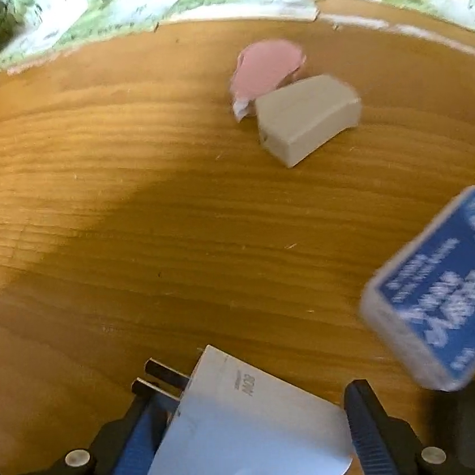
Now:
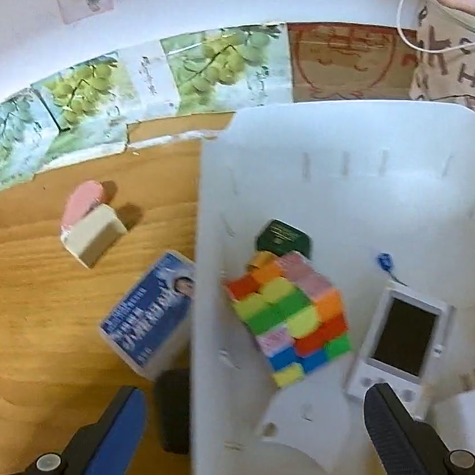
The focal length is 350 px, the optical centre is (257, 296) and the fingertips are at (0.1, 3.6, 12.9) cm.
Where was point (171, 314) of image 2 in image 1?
out of view
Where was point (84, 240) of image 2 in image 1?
[304, 122]
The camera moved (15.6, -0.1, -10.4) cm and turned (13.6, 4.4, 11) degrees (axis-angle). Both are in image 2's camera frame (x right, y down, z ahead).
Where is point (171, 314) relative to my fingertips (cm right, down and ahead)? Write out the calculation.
In image 1: out of view, so can't triangulate
Estimated depth ~ 23.9 cm
Right of the camera = (x - centre x) * depth / focal length = (171 - 257) * 23.9 / 350 = -5.9 cm
Down from the camera = (y - centre y) * depth / focal length = (314 - 296) * 23.9 / 350 = 1.2 cm
From the fingertips = (right, down, depth) - fingertips = (-5.9, 1.2, 23.9) - (0.1, 3.6, 12.9) = (-6.0, -2.4, 11.0) cm
Between the fingers? no
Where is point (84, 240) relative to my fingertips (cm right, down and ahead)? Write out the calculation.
In image 1: (304, 122)
Lens distortion: too large to triangulate
Estimated depth ~ 29.6 cm
Right of the camera ~ -16.2 cm
Down from the camera ~ -5.2 cm
From the fingertips = (right, down, depth) - fingertips = (-16.2, -5.2, 29.6) - (0.1, 3.6, 12.9) = (-16.3, -8.8, 16.7) cm
Between the fingers? no
